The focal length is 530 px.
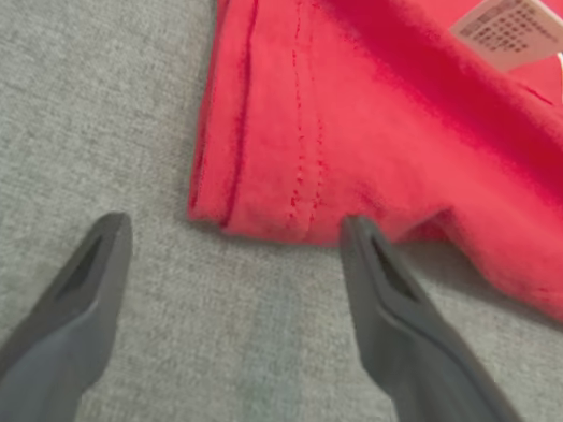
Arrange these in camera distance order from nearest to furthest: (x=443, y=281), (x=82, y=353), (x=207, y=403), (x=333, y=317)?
(x=82, y=353) → (x=207, y=403) → (x=333, y=317) → (x=443, y=281)

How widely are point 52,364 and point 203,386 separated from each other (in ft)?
0.119

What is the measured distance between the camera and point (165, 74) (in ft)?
0.402

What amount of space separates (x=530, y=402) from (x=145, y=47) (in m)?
0.130

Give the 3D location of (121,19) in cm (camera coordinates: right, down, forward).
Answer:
(-3.8, -4.6, 12.2)

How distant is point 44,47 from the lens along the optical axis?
4.25 inches

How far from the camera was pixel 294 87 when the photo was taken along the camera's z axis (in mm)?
133

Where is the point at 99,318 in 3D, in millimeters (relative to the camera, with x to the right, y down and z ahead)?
(-28, 17, 79)

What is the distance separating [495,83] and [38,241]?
13.0cm

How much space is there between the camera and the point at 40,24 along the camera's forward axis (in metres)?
0.110

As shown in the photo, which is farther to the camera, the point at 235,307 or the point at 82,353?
the point at 235,307

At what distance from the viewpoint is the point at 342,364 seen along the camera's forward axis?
0.380ft

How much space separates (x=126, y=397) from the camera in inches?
3.55

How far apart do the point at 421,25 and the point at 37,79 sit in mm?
105

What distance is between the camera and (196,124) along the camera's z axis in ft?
0.397

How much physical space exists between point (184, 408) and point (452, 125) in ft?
0.366

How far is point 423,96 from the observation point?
0.518 ft

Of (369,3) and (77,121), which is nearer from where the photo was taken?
(77,121)

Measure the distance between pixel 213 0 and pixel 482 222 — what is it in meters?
0.093

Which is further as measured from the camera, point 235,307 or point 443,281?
point 443,281

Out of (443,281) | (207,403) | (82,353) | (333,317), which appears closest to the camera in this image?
(82,353)

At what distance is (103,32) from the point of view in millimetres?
118

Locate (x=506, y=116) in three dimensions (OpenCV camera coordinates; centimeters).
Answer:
(6.4, -2.7, 15.8)
